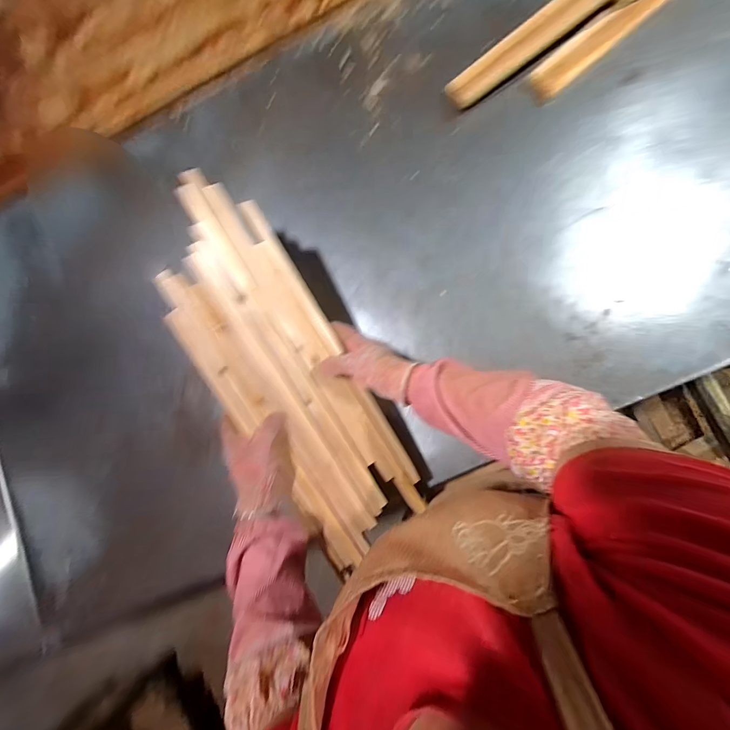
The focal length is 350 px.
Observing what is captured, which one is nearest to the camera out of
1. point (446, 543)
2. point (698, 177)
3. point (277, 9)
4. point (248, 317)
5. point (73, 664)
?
point (446, 543)

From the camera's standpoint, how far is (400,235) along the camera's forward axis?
0.675 metres

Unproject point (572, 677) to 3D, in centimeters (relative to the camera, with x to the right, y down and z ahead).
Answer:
(8.8, 13.3, 14.9)

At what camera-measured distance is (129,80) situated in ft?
2.409

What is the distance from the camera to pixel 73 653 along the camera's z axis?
1088mm

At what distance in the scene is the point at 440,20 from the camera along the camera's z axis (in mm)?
673

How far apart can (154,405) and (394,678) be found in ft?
2.258

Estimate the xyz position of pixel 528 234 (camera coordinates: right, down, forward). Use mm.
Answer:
(305, -243, 650)

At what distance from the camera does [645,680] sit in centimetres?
13.4

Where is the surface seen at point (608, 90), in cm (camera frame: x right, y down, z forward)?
(44.4, -50.0, 63.6)

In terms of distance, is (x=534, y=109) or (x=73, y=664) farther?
(x=73, y=664)

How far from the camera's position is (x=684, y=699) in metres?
0.124

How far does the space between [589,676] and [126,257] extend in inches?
41.44

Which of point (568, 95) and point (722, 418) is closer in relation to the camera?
point (568, 95)

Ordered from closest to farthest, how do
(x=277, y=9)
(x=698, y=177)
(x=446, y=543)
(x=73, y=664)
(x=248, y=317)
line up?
(x=446, y=543) → (x=248, y=317) → (x=698, y=177) → (x=277, y=9) → (x=73, y=664)

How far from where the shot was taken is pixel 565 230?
641 millimetres

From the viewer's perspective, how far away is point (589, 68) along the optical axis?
0.630 meters

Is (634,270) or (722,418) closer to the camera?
(634,270)

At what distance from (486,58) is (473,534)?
2.606 feet

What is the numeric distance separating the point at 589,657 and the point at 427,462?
47.8cm

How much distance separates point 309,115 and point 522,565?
0.821 meters

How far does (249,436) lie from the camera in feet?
1.601

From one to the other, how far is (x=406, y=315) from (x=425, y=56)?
497 mm
